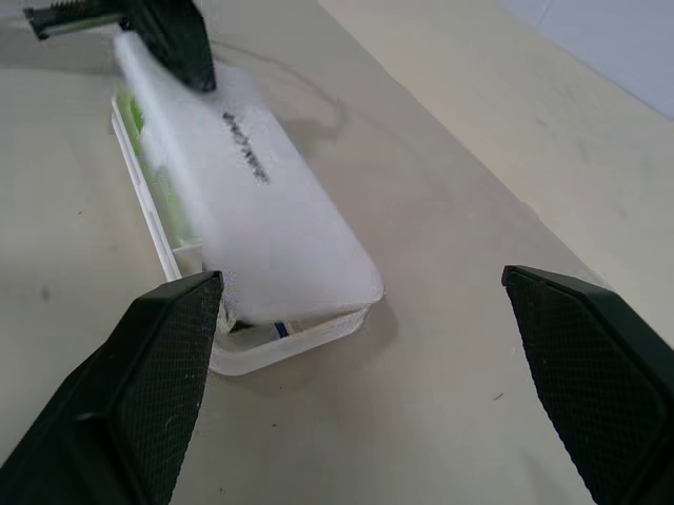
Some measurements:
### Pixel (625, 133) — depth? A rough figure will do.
43 centimeters

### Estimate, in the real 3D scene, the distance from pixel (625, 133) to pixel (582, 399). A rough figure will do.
47 centimeters

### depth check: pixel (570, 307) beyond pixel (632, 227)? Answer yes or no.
no

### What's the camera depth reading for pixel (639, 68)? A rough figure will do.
49 centimeters

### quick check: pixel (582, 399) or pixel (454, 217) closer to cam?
pixel (582, 399)

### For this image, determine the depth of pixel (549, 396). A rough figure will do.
8 centimeters

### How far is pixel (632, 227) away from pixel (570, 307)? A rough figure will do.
31 centimeters

